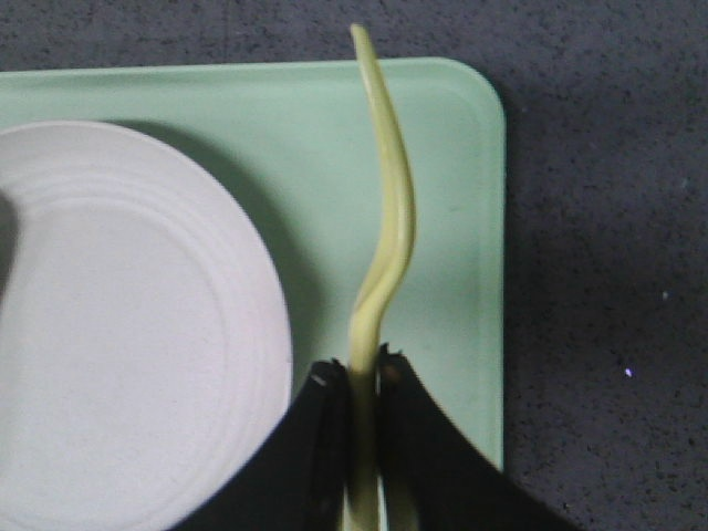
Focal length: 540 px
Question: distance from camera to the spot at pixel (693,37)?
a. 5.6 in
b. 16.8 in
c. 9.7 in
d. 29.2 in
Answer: c.

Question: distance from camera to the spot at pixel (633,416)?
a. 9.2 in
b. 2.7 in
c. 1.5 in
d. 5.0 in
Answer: a.

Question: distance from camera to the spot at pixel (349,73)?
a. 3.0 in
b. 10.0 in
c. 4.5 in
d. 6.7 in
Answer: b.

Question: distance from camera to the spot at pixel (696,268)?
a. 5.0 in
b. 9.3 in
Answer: b.

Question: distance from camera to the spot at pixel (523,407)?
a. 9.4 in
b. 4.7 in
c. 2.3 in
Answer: a.

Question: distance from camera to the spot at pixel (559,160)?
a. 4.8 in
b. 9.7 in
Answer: b.

